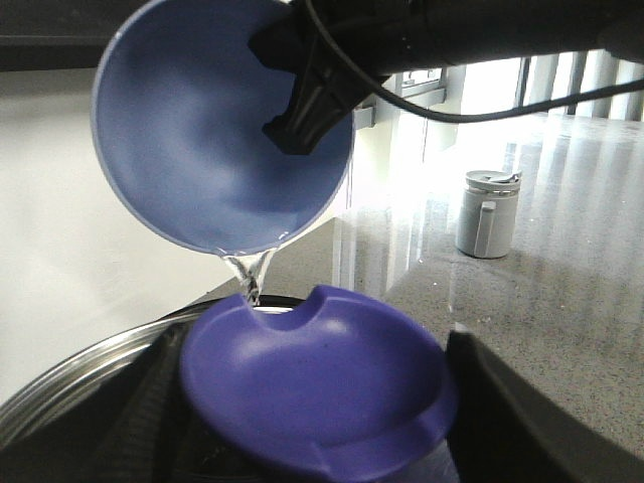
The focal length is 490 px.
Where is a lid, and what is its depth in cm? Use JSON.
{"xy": [312, 392], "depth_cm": 11.2}
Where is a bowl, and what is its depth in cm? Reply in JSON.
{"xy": [201, 131], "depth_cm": 30.6}
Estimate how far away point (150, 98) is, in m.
0.281
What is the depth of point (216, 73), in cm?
29.9
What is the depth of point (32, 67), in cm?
35.0
